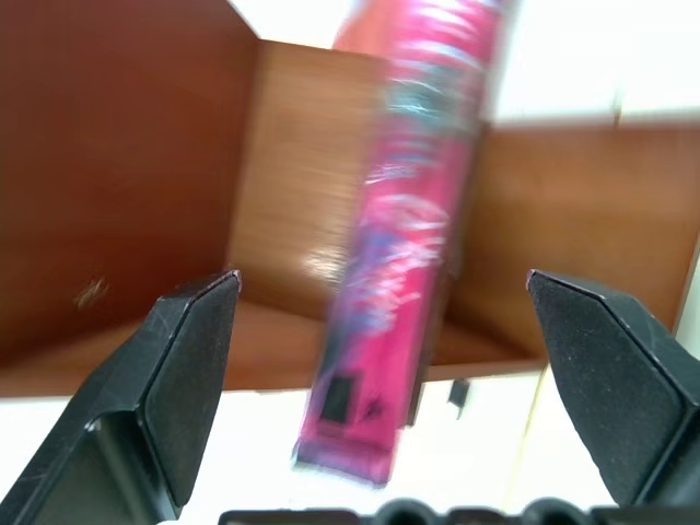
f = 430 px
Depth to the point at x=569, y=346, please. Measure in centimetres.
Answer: 8.8
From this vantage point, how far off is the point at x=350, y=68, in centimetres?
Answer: 27.5
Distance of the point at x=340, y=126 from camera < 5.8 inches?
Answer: No.
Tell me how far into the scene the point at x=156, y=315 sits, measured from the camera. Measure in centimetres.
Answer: 7.5
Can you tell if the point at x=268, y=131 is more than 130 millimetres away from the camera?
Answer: Yes.
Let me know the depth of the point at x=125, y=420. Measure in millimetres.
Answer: 60
